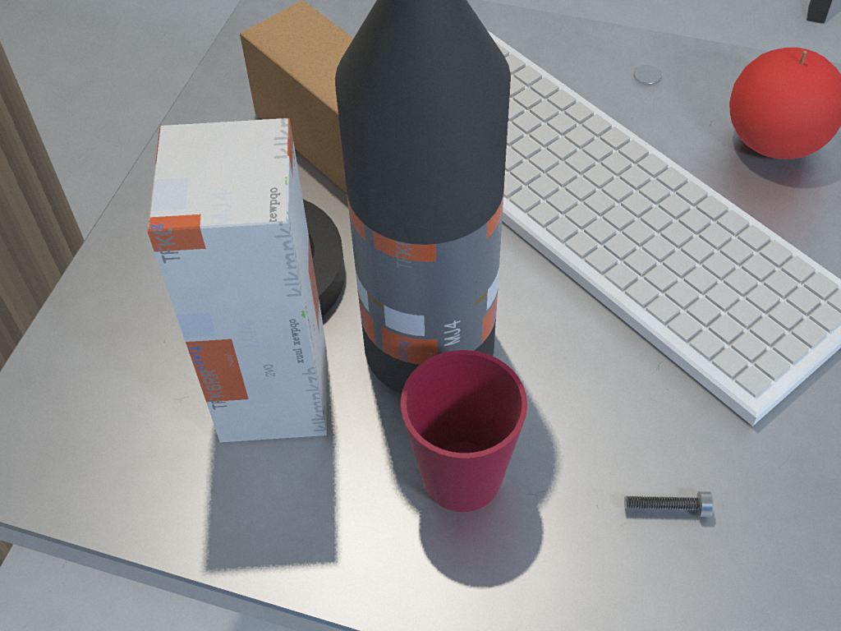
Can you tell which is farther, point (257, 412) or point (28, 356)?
point (28, 356)

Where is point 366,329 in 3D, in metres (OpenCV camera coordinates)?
(-0.034, 0.009, 0.671)

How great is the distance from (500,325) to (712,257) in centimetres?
15.5

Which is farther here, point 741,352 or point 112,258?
point 112,258

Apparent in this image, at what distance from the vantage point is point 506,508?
0.65 m

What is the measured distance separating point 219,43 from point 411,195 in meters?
0.44

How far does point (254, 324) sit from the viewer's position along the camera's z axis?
1.892 ft

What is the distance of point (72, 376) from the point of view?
70.8 cm

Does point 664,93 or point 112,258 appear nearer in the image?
point 112,258

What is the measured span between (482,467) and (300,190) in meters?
0.18

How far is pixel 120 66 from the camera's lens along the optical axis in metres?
2.06

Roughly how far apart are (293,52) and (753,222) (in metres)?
0.35

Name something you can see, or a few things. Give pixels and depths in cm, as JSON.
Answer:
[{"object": "keyboard", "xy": [664, 247], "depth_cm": 74.2}, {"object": "cup", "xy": [463, 421], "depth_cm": 65.3}]

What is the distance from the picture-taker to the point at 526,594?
0.61m

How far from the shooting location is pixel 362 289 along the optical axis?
637 mm

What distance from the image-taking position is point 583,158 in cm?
79.4

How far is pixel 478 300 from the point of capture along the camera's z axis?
0.63 meters

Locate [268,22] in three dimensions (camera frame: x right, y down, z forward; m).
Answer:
(-0.113, -0.219, 0.795)
